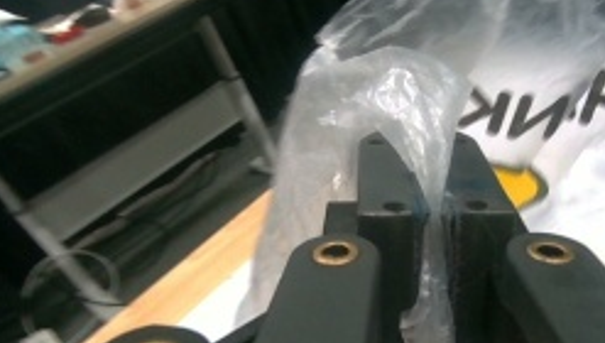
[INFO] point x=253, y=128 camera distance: 192.1 centimetres
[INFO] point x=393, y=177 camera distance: 10.2 centimetres
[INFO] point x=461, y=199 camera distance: 9.1 centimetres
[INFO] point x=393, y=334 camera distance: 9.0 centimetres
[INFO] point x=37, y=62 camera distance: 118.4 centimetres
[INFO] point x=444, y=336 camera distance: 9.1 centimetres
